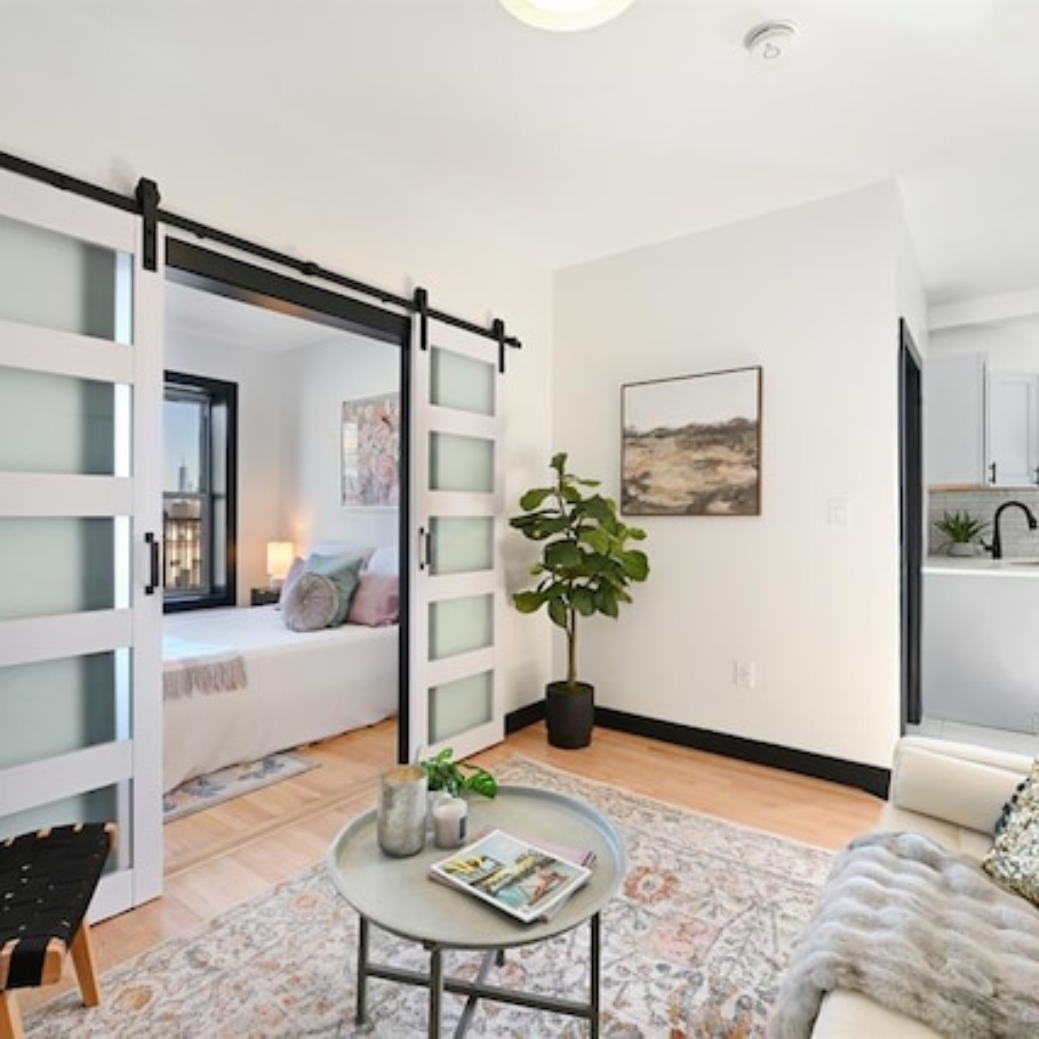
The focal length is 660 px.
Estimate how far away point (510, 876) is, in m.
1.432
